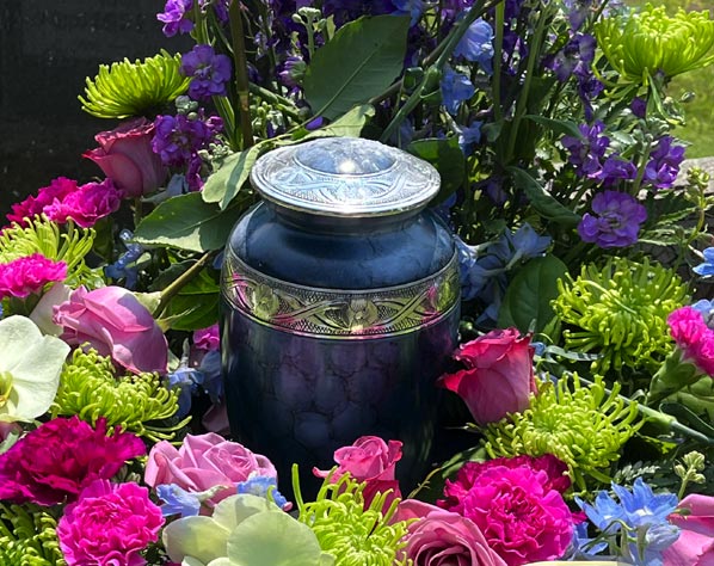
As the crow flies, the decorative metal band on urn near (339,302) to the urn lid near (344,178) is 0.082 meters.
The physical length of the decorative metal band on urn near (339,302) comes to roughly 0.148 meters.
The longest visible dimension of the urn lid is 0.124 meters.
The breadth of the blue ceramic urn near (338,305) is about 0.155 meters.
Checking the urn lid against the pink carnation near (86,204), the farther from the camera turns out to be the pink carnation.
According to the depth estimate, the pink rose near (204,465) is 0.985 meters from the camera.
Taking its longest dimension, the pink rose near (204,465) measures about 0.079 meters.
